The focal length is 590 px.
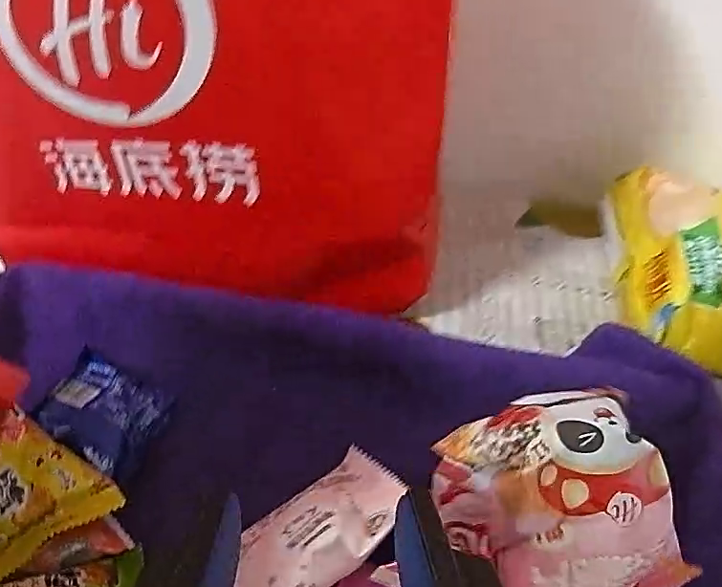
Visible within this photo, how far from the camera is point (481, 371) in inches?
8.81

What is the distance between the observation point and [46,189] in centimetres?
22.8

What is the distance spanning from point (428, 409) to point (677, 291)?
12.4 centimetres

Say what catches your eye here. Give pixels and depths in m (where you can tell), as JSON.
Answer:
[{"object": "yellow triangular pack", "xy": [29, 499], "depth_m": 0.174}, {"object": "pink panda bag", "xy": [564, 509]}, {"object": "pale pink sachet", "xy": [306, 537], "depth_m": 0.180}]

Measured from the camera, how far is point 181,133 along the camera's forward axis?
19.5cm

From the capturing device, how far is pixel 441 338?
229 millimetres

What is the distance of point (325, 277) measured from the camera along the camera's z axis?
247 mm

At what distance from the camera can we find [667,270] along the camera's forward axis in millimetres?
244

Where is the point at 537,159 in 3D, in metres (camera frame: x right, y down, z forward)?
(0.104, -0.080, 0.329)

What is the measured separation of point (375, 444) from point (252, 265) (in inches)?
3.53

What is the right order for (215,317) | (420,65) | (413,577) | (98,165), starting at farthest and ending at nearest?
(215,317)
(98,165)
(420,65)
(413,577)

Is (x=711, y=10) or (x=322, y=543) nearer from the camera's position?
(x=322, y=543)

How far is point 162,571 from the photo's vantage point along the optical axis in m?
0.081

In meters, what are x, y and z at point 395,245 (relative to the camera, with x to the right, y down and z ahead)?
(0.014, -0.019, 0.231)

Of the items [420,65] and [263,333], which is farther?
[263,333]

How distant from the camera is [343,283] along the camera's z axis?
0.817 feet

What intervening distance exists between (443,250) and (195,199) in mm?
143

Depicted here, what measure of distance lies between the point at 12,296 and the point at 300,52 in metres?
0.181
